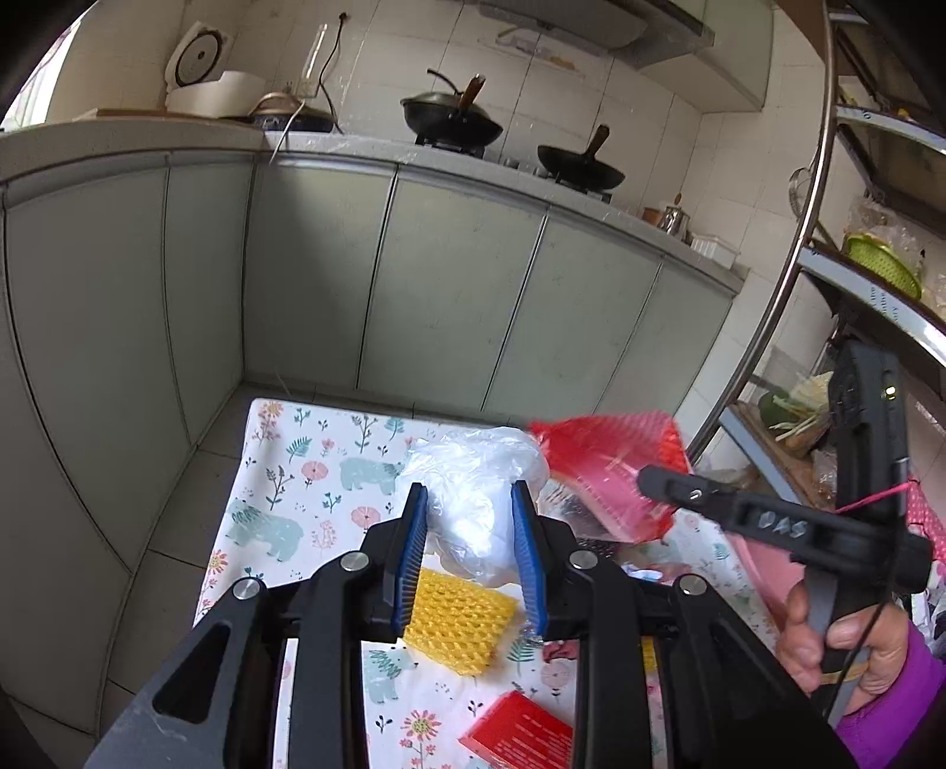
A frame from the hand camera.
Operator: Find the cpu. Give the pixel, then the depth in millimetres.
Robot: Not in this picture.
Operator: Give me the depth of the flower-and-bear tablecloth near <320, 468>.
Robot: Approximately 285 mm.
